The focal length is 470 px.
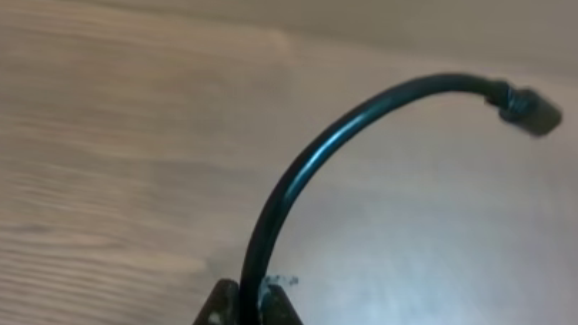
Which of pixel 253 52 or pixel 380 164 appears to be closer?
pixel 380 164

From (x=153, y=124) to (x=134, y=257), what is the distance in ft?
0.42

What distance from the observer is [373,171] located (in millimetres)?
429

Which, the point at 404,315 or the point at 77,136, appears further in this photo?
the point at 77,136

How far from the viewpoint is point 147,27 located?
1.607ft

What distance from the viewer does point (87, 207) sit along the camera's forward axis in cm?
40.6

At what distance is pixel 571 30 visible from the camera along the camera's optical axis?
0.44 m

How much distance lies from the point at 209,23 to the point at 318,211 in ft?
0.78

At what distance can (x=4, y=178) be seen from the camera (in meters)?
0.41

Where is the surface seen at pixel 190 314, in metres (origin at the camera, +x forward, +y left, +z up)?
(0.373, 0.080, -0.122)

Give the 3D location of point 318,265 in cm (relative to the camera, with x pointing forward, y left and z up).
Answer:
(39.3, -2.4, -8.6)

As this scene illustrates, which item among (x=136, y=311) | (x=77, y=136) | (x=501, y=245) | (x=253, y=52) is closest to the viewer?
(x=136, y=311)

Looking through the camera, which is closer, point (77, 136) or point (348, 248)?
point (348, 248)

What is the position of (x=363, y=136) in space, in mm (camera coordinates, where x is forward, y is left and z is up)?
(443, -69, 25)

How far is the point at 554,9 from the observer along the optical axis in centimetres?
41.9

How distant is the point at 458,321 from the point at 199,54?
13.51 inches

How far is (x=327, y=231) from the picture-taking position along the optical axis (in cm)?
40.5

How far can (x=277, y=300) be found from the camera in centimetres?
8.4

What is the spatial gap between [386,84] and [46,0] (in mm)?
391

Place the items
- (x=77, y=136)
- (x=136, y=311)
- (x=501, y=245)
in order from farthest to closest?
(x=77, y=136) → (x=501, y=245) → (x=136, y=311)

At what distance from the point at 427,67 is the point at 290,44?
14.2 cm

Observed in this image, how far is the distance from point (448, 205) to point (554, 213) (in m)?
0.09

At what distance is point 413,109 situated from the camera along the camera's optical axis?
1.499 feet
